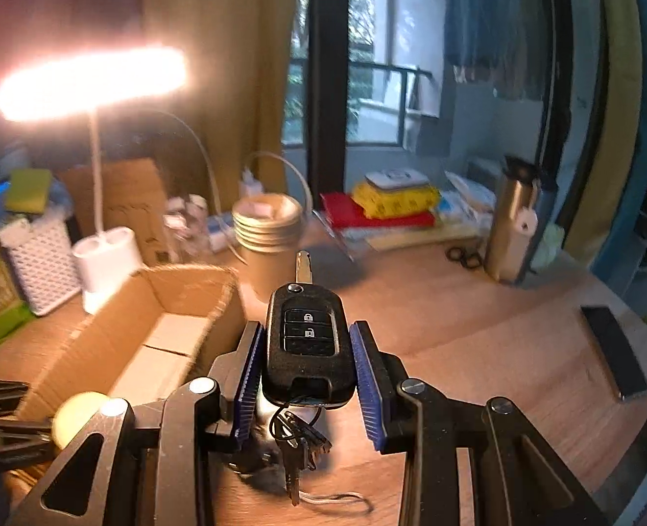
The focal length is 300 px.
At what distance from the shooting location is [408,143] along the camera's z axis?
2157mm

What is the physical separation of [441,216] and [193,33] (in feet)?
1.665

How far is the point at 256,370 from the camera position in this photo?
0.326ft

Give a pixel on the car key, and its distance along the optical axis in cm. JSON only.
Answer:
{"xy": [308, 340], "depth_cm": 11.8}

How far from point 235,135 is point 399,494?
0.506 metres

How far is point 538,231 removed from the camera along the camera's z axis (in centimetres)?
31.1

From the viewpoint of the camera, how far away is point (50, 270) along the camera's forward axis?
27.6cm

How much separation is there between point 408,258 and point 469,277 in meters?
0.097

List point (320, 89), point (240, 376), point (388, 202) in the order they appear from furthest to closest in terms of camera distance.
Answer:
point (320, 89) → point (388, 202) → point (240, 376)

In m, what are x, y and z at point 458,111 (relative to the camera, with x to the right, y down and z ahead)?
(1.056, -1.147, 1.945)

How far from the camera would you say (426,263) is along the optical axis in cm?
42.7

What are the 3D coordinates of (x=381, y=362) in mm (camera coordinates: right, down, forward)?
(19, 32, 92)

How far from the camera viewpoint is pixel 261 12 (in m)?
0.331

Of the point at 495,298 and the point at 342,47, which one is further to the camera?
the point at 342,47

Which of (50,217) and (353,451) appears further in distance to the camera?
(50,217)

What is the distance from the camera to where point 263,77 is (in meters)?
0.395

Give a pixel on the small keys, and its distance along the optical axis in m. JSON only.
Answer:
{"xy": [300, 443], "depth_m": 0.100}

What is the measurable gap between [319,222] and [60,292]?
17.11 inches

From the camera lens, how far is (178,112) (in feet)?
1.251
